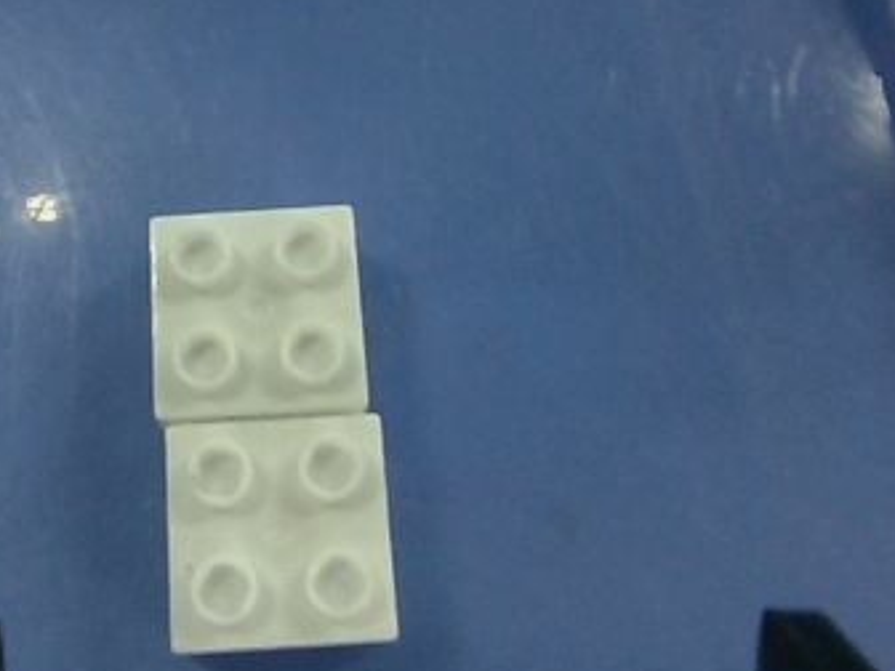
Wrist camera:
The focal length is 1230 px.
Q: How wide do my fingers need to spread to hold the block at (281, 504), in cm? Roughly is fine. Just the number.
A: 3
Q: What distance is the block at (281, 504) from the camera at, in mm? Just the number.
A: 180
